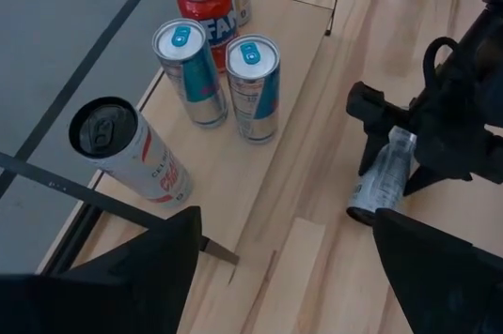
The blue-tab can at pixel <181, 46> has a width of 4.6 cm.
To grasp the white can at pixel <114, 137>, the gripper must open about 5.2 cm.
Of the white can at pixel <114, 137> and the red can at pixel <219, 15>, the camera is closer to the white can.
